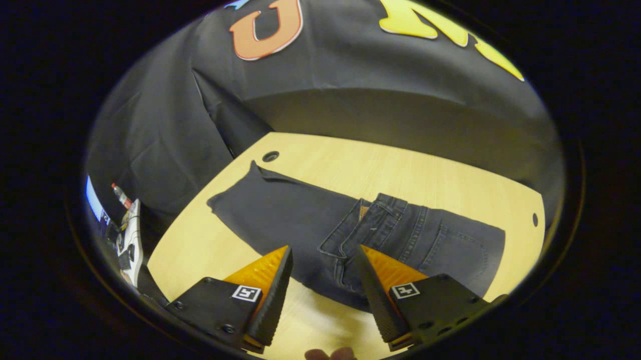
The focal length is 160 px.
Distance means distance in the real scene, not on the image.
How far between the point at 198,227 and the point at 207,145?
1.531 feet

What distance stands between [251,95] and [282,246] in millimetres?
486

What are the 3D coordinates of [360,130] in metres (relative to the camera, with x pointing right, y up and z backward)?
(0.101, 0.157, -0.384)

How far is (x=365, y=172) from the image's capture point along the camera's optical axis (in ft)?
1.085

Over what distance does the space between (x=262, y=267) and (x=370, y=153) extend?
0.355 m

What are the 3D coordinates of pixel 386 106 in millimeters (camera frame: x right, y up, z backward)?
(138, 187, -284)

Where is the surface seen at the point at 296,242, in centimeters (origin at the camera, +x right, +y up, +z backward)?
(-3.7, -9.9, -22.7)

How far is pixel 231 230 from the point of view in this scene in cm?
26.6

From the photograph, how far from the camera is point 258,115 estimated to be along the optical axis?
0.484m

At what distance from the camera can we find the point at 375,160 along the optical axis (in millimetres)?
353

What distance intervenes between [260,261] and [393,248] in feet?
0.553

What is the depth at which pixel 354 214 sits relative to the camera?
245 mm

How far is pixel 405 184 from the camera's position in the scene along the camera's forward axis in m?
0.288

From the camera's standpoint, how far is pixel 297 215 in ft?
0.867

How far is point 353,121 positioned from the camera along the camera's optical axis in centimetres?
36.6

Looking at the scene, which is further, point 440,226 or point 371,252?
point 440,226

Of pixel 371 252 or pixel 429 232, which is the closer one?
pixel 371 252

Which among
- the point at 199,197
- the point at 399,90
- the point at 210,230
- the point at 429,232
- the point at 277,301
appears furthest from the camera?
the point at 199,197

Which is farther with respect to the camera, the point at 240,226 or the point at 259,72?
the point at 259,72

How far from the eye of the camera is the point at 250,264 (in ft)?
0.336

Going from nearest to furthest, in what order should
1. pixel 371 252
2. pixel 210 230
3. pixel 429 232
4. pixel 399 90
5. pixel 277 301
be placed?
pixel 277 301
pixel 371 252
pixel 429 232
pixel 399 90
pixel 210 230

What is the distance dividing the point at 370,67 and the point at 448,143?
0.254 metres

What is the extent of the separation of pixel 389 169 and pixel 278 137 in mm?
379
